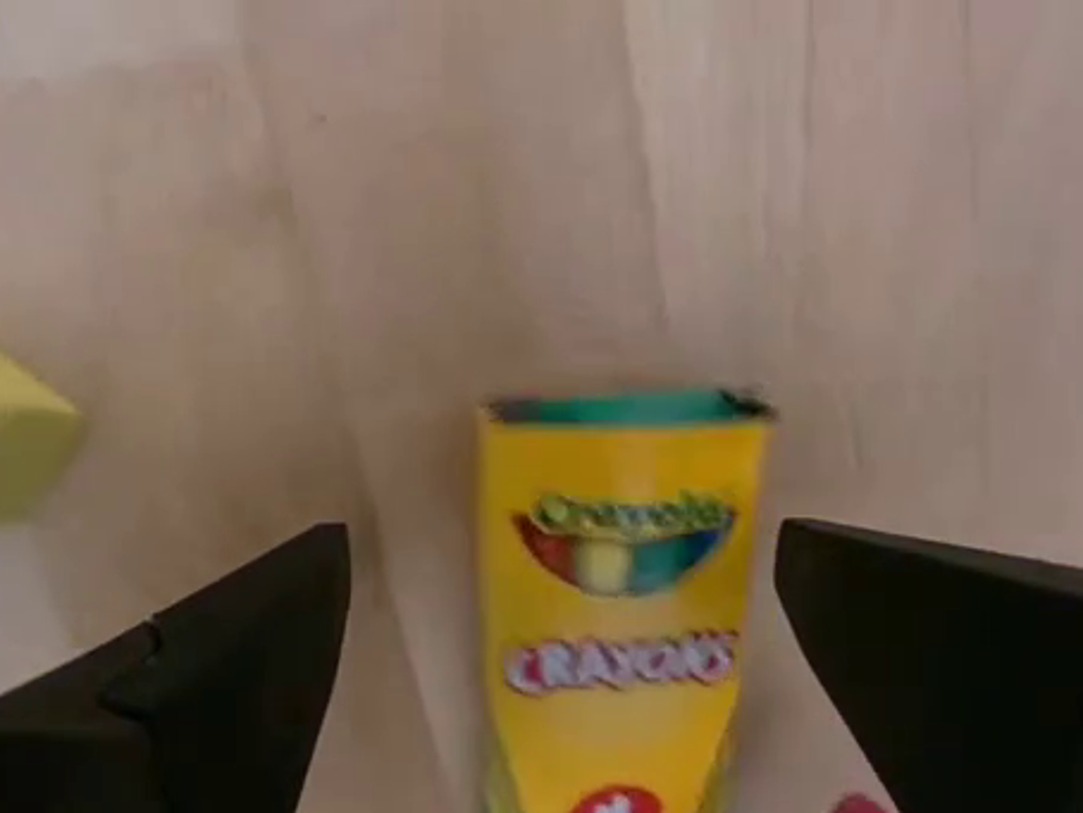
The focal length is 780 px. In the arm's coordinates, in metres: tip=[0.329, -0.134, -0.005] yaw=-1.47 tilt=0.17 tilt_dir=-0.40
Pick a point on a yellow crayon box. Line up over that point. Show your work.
Yellow crayon box: at (621, 625)
Spot straight below the gripper: (575, 557)
Gap right in the picture ≈ 0.004 m
Gap up in the picture ≈ -0.003 m
Picture right, in the arm's axes = (cos(yaw), sin(yaw)) = (cos(-1.47), sin(-1.47)) = (0.101, -0.995)
Picture up, in the arm's axes = (-sin(yaw), cos(yaw)) = (0.995, 0.101)
Move = gap right * picture right + gap up * picture up = 0.004 * (0.101, -0.995) + (-0.003) * (0.995, 0.101) = (-0.003, -0.004) m
Goal = tip + move = (0.329, -0.134) + (-0.003, -0.004) = (0.326, -0.138) m
Length of the move = sqrt((-0.003)^2 + (-0.004)^2) = 0.005 m
Lined up already (within 0.02 m)? 0.005 < 0.02, so yes
